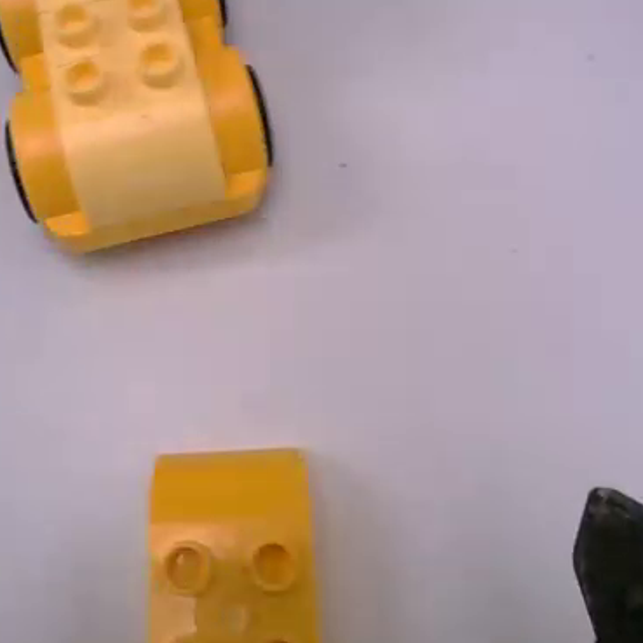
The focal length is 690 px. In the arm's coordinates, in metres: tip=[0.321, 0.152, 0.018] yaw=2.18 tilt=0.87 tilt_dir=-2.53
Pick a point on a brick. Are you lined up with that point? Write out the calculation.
Brick: at (234, 577)
Going straight down, the gripper lands at: (248, 543)
Offset right in the image ≈ -0.003 m
Offset up in the image ≈ -0.005 m
Image right, in the arm's axes = (cos(yaw), sin(yaw)) = (cos(2.18), sin(2.18)) = (-0.572, 0.820)
Image up, in the arm's axes = (-sin(yaw), cos(yaw)) = (-0.820, -0.572)
Move = offset right × image right + offset up × image up = -0.003 × (-0.572, 0.820) + (-0.005) × (-0.820, -0.572) = (0.006, 0.000) m
New position = tip + move = (0.321, 0.152) + (0.006, 0.000) = (0.327, 0.152) m
Length of the move = √(0.006² + 0.000²) = 0.006 m
Lined up (within 0.02 m)? 0.006 < 0.02, so yes
